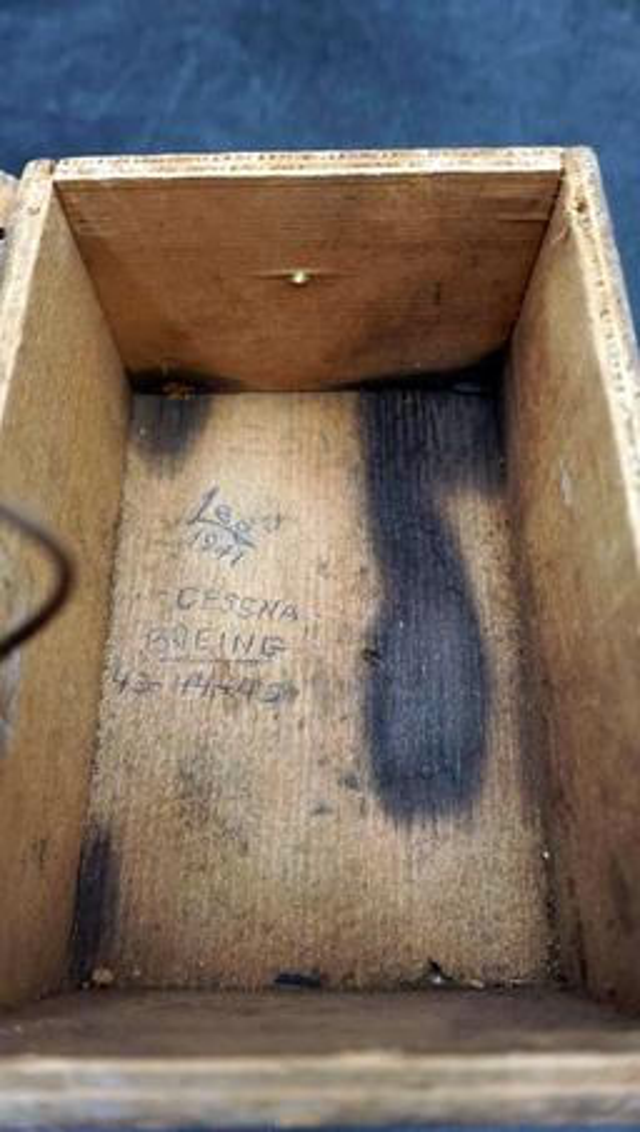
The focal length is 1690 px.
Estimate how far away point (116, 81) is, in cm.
74.0
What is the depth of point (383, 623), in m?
0.56
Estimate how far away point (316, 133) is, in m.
0.73
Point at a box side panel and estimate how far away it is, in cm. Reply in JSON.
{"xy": [308, 263], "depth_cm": 55.1}
